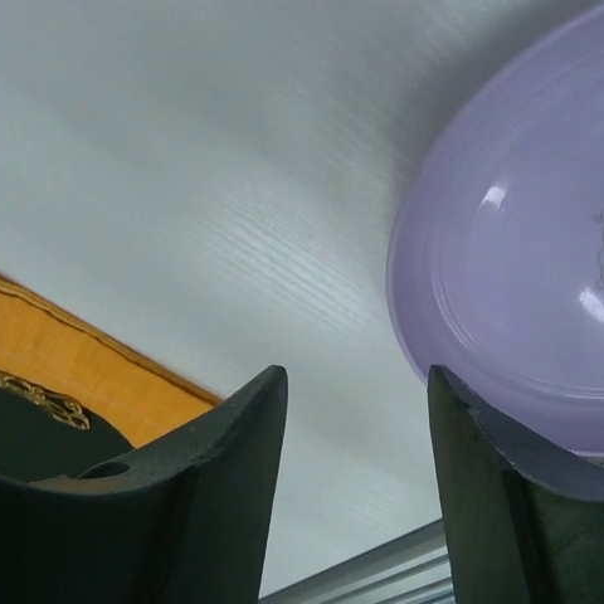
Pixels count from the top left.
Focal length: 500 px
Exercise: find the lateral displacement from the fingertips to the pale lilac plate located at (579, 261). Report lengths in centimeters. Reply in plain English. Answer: To be in line with the pale lilac plate located at (579, 261), the fingertips should slide 8.9cm to the right.
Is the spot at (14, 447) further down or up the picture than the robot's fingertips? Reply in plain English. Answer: In the picture, the spot at (14, 447) appears further down.
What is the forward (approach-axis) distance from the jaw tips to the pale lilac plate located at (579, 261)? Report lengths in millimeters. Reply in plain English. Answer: Ignoring sideways offset, the pale lilac plate located at (579, 261) is ahead of the fingertips along the tool axis by 60mm.
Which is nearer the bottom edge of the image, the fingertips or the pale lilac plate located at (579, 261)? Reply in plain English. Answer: The fingertips are nearer the bottom of the image than the pale lilac plate located at (579, 261).
